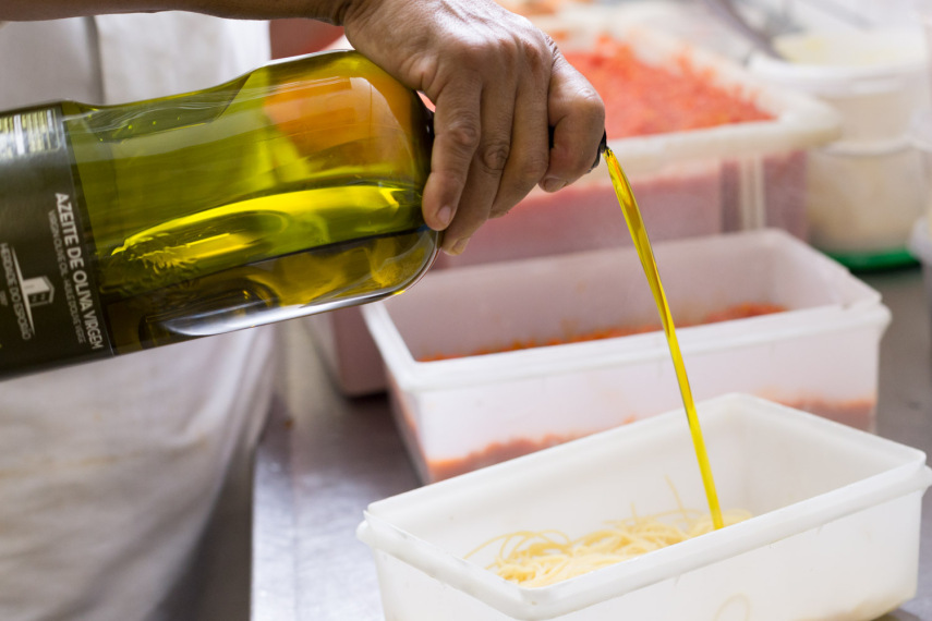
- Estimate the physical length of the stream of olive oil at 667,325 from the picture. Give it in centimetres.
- 18.5cm
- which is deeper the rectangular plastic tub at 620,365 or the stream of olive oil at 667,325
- the rectangular plastic tub
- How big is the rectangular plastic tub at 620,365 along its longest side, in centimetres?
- 28.2cm
